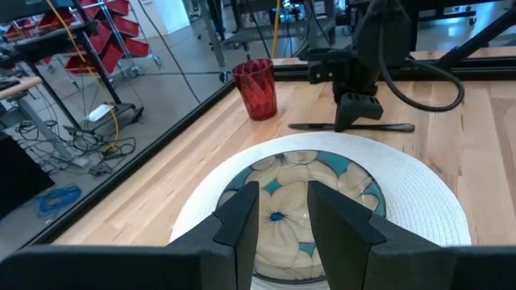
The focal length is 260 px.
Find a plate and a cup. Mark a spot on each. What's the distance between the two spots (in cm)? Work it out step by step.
Plate: pixel (352, 179), depth: about 35.6 cm
Cup: pixel (255, 87), depth: about 54.1 cm
Offset in the image plane: about 21.5 cm
Depth offset = 54.1 - 35.6 = 18.5 cm
Total distance = sqrt(offset in the image plane^2 + depth offset^2) = sqrt(21.5^2 + 18.5^2) = 28.4 cm
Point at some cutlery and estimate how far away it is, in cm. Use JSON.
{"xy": [354, 127], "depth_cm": 48.4}
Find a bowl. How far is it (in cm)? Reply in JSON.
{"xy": [284, 216], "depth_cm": 34.4}
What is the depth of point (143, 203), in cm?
44.6
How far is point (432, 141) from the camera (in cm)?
41.0
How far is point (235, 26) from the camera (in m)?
3.325
